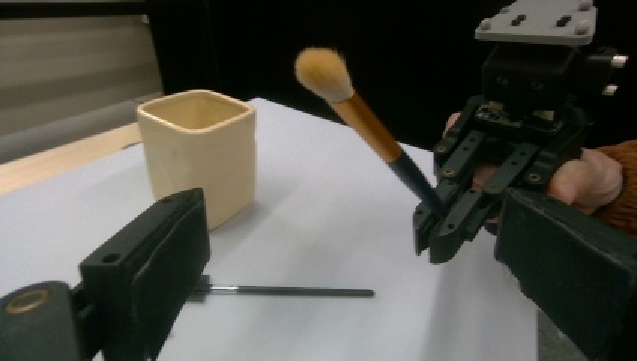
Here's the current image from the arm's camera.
Prompt: What depth does the camera see the spot at pixel (571, 280) at? Tell me briefly.
Response: Maybe 2.6 inches.

Prompt: depth from camera for the spot at pixel (286, 288)
Tell me briefly.
Response: 10.6 inches, roughly.

Prompt: Roughly how much farther back than the spot at pixel (516, 342) is the spot at pixel (305, 142)? Tell me briefly.
Response: Estimated 9.7 inches.

Prompt: For this image, determine the depth of the spot at pixel (496, 142). Tell me briefly.
Response: Around 8.1 inches.

